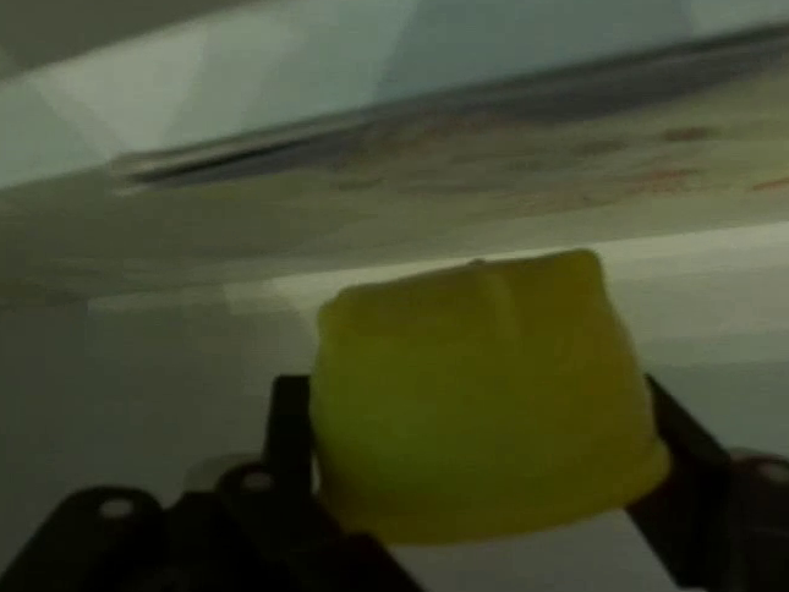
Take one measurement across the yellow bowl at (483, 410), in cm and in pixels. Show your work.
Physical size ≈ 5.0 cm
Edge pixels: (316, 436), (641, 369)
Size in the image = √((641 − 316)² + (436 − 369)²) = 332 px
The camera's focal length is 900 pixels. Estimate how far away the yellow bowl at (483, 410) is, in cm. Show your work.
Distance = focal length × physical size / size in the image = 900 × 5.0 / 332 = 13.6 cm
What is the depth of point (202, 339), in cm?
63.4
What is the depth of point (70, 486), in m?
0.710
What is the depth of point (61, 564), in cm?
10.4
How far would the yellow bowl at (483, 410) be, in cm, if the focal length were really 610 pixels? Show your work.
Distance = focal length × physical size / size in the image = 610 × 5.0 / 332 = 9.2 cm
